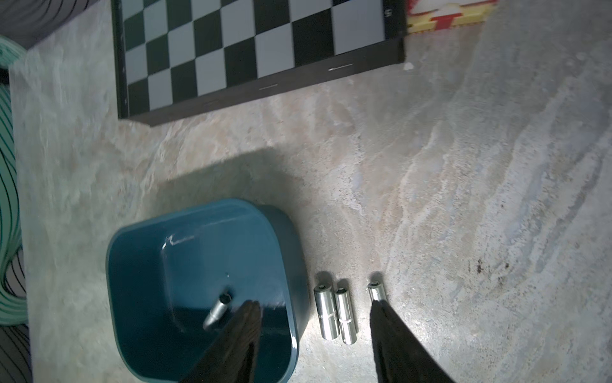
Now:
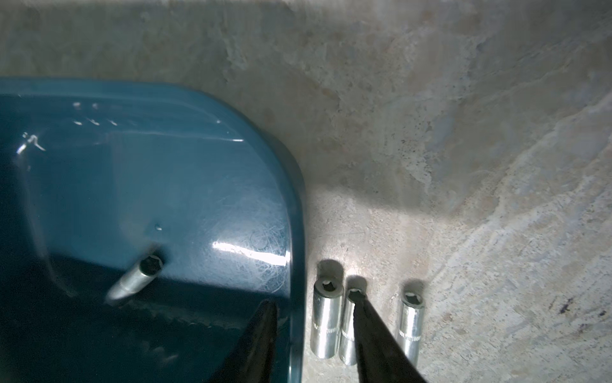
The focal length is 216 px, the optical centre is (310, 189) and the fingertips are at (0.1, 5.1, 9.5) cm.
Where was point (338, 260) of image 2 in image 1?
[327, 270]
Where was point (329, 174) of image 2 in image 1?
[308, 218]
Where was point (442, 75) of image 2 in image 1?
[347, 154]
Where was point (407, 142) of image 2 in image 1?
[342, 190]
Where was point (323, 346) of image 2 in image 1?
[328, 330]
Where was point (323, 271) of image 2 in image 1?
[320, 280]
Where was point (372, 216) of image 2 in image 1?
[337, 237]
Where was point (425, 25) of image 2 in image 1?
[331, 136]
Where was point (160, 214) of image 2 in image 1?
[226, 267]
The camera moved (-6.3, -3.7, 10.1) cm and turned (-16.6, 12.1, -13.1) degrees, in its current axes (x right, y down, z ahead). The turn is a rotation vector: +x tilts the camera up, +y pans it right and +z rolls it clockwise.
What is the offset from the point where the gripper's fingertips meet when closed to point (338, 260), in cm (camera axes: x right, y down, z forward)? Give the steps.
Same point in image 1: (327, 270)
Lens distortion: small
With the camera's turn undone = (327, 270) rotated by (16.6, -12.1, 13.1) degrees = (271, 201)
Disparity in x = 271 - 338 = -67 px
Pixels from centre = 271 - 310 = -39 px
Depth = (focal length * move right - pixels from centre * move ahead) / disparity = (216 * (-6.3) - (-39) * 10.1) / (-67) = (-1360.8 - (-393.9)) / (-67) = -966.9 / (-67) = 14.4 cm
Right of the camera ≈ 1.9 cm
Down from the camera ≈ 4.4 cm
Offset = (right, down, depth) - fingertips = (1.9, 4.4, 14.4) - (0.1, 5.1, 9.5) = (1.8, -0.7, 4.9) cm
Would the fingertips close on that exact spot? no
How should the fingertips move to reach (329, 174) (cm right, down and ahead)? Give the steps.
Same point in image 1: (308, 218)
Lens distortion: small
With the camera's turn undone = (308, 218) rotated by (16.6, -12.1, 13.1) degrees = (262, 149)
Disparity in x = 262 - 329 = -67 px
Pixels from centre = 262 - 310 = -48 px
Depth = (focal length * move right - pixels from centre * move ahead) / disparity = (216 * (-6.3) - (-48) * 10.1) / (-67) = (-1360.8 - (-484.8)) / (-67) = -876 / (-67) = 13.1 cm
Right of the camera = (x - centre x) * depth / focal length = (329 - 310) * 13.1 / 216 = 1.2 cm
Down from the camera = (y - centre y) * depth / focal length = (174 - 189) * 13.1 / 216 = -0.9 cm
Offset = (right, down, depth) - fingertips = (1.2, -0.9, 13.1) - (0.1, 5.1, 9.5) = (1.1, -6.0, 3.6) cm
Would the fingertips close on that exact spot? no
